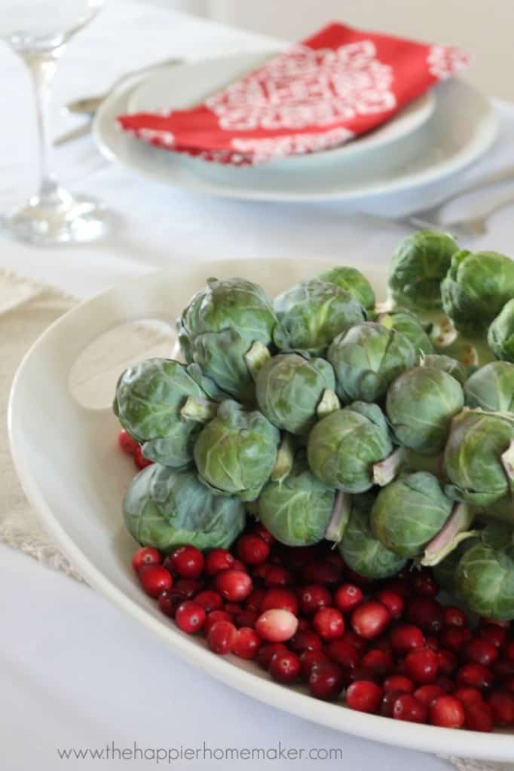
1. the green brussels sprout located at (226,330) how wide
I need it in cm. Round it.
4 centimetres
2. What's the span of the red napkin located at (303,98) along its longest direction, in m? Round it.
0.21 metres
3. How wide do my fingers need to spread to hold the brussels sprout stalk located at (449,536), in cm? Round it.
1 centimetre
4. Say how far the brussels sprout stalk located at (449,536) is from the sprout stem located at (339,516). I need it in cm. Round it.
5 centimetres
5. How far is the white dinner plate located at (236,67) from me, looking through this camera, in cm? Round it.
109 centimetres
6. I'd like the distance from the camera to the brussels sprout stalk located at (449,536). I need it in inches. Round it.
24 inches
